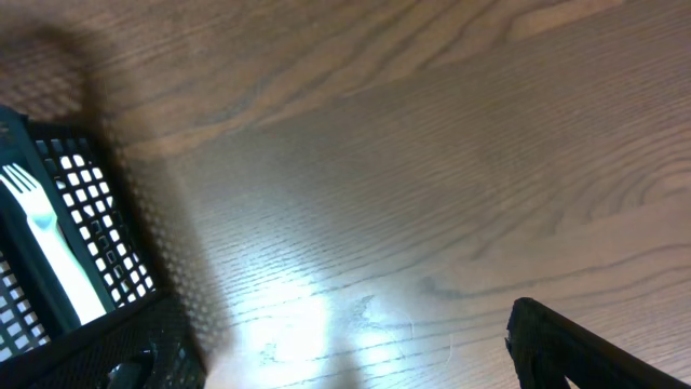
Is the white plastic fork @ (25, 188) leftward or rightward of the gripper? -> left
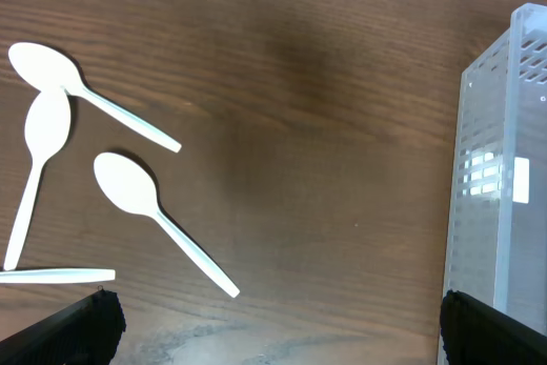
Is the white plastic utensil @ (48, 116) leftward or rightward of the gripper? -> left
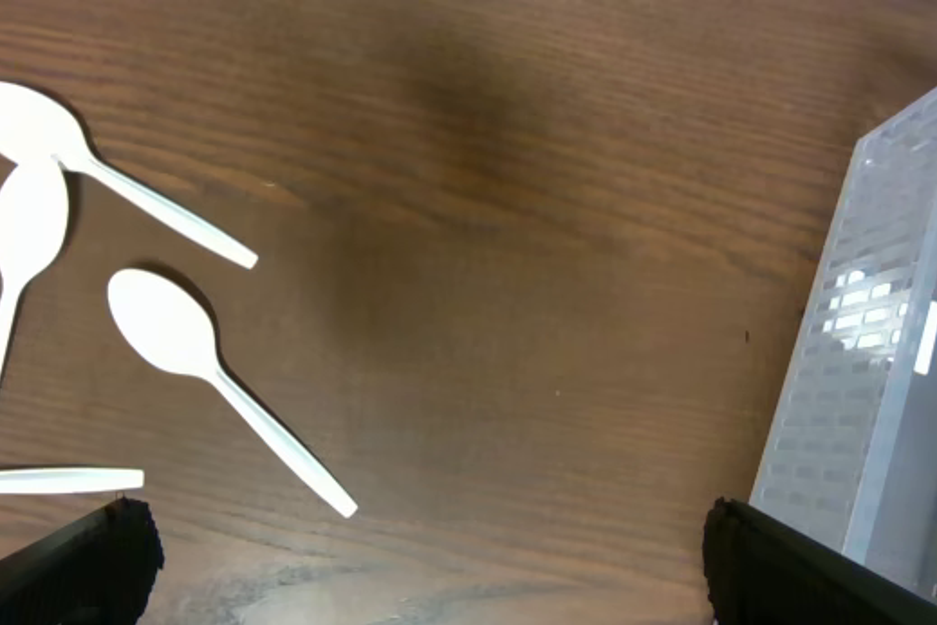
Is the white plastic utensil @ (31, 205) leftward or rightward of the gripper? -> left
